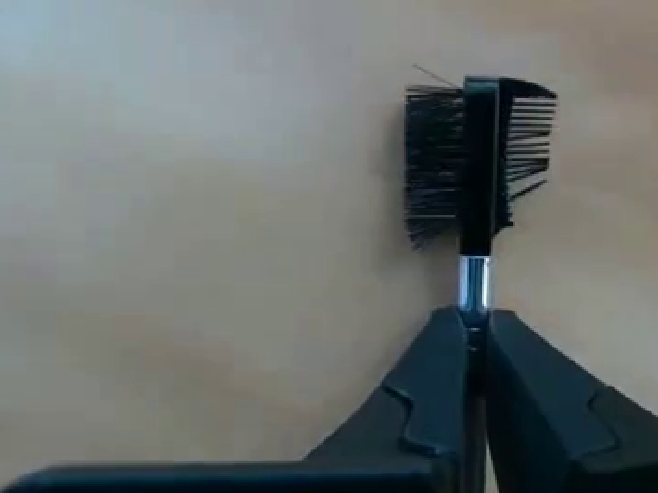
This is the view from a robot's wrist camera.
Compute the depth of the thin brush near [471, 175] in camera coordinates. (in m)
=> Depth: 0.094 m.
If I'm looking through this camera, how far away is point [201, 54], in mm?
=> 102 mm from the camera.
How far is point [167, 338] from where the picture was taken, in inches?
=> Its depth is about 4.4 in.
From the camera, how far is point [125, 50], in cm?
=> It's roughly 10.4 cm from the lens.
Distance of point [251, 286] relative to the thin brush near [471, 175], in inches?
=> roughly 1.7 in
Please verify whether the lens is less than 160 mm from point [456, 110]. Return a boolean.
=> True
